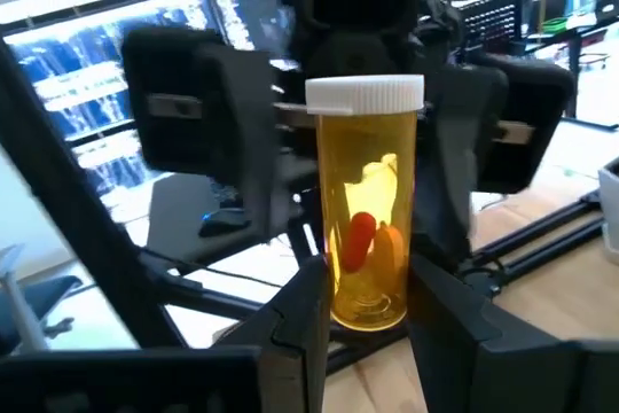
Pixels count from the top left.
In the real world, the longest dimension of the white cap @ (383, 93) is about 1.0 inches.
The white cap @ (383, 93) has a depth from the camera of 3.1 inches.
